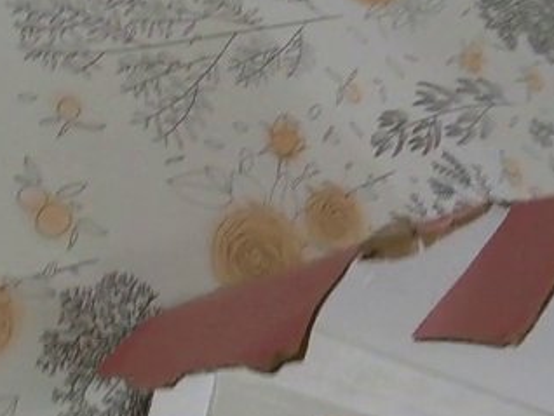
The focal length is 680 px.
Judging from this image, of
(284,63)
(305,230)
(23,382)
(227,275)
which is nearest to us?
(23,382)

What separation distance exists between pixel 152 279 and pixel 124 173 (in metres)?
0.040

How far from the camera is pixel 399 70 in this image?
335 mm

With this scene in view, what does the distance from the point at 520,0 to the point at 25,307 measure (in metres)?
0.336

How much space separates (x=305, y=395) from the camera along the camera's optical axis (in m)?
0.250

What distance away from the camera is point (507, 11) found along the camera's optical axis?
1.309ft

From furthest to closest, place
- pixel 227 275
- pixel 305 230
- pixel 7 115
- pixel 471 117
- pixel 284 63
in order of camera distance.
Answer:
pixel 471 117, pixel 284 63, pixel 305 230, pixel 227 275, pixel 7 115

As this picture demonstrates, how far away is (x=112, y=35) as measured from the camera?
0.259m

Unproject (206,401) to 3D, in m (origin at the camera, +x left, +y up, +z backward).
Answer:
(0.024, -0.065, -0.229)

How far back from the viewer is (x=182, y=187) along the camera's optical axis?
25.2 cm

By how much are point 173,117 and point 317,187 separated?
2.65 inches

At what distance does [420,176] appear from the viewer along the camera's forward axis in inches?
12.53

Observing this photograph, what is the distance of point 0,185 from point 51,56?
54mm

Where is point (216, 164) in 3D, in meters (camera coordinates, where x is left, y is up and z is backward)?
(0.024, 0.017, -0.263)

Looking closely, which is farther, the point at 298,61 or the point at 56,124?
the point at 298,61

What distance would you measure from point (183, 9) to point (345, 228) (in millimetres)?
114

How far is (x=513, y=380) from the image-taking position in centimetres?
27.8

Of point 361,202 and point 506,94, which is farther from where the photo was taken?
point 506,94

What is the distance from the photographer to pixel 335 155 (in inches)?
11.63

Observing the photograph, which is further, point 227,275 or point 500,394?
point 500,394

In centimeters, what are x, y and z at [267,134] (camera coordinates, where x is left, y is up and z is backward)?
(0.4, 3.0, -28.1)

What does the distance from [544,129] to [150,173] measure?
23.5 centimetres

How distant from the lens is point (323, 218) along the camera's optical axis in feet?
0.922
